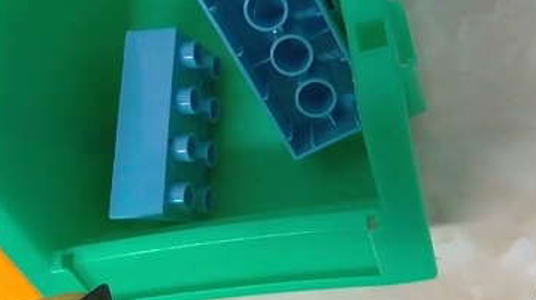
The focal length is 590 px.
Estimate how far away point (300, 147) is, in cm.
19.0
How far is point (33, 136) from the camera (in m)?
0.172
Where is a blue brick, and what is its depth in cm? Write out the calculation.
Location: (266, 5)
Edge pixels: (245, 75), (334, 27)
Span in pixels = √((334 − 245)² + (75 − 27)²) = 101 px
Real span ≈ 3.1 cm
Depth = focal length × real span / span in pixels = 590 × 3.1 / 101 = 18.1 cm
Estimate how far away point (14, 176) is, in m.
0.163
